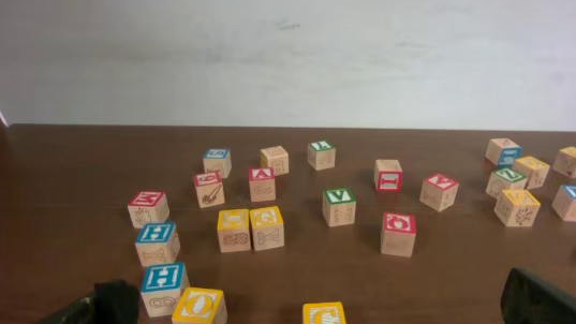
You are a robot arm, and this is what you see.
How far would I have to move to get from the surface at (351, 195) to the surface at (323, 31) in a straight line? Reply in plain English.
The real-world distance between the surface at (351, 195) and the surface at (323, 31) is approximately 31.1 centimetres.
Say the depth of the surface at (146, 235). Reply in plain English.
The camera sees the surface at (146, 235) at a depth of 33.6 centimetres.
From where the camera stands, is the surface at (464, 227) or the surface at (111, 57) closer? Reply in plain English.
In the depth comparison of the surface at (464, 227) and the surface at (111, 57), the closer one is the surface at (464, 227).
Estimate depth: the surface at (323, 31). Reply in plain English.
From the lens, the surface at (323, 31) is about 56.8 centimetres away.
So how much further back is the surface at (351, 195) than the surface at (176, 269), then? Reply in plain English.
Along the optical axis, the surface at (351, 195) is offset behind the surface at (176, 269) by 8.8 centimetres.
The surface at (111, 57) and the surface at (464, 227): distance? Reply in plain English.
The distance separating the surface at (111, 57) and the surface at (464, 227) is roughly 61.5 centimetres.
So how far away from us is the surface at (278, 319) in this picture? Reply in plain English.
Judging by eye, the surface at (278, 319) is 28.2 centimetres from the camera.
